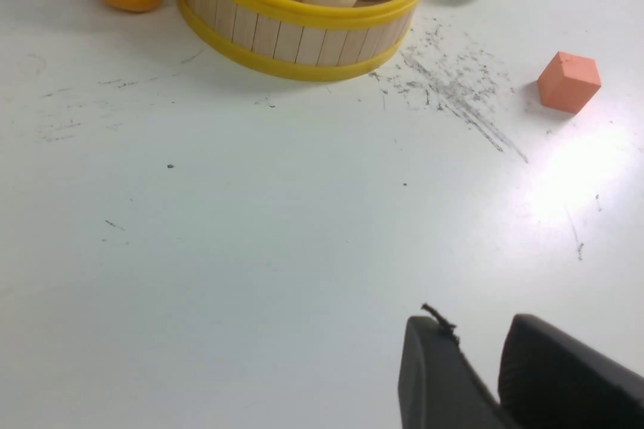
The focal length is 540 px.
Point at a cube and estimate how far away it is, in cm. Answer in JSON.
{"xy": [568, 81], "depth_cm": 46.4}
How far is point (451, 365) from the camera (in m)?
0.091
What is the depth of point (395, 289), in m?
0.360
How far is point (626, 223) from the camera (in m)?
0.428
